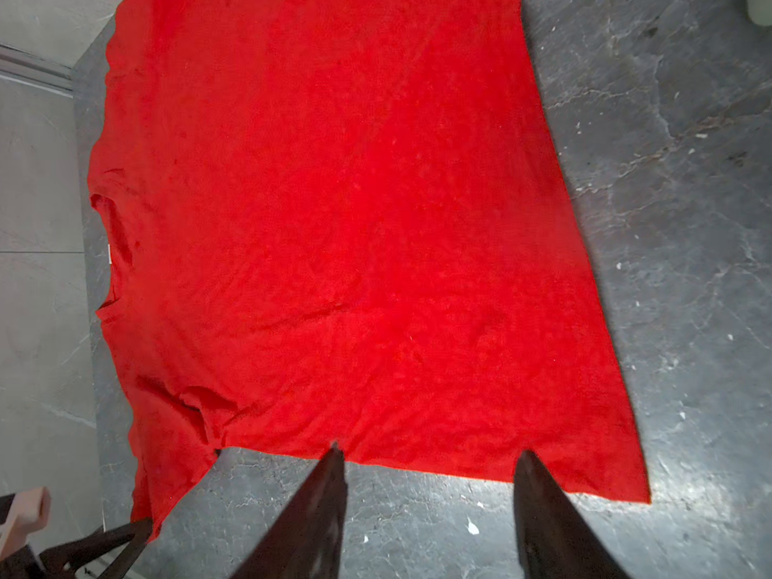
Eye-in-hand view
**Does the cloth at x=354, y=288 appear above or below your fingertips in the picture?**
Above

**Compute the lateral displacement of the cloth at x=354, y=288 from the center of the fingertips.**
Left: 2.3 inches

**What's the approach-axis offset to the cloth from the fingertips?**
7.0 inches

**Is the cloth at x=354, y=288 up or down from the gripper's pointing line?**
Down

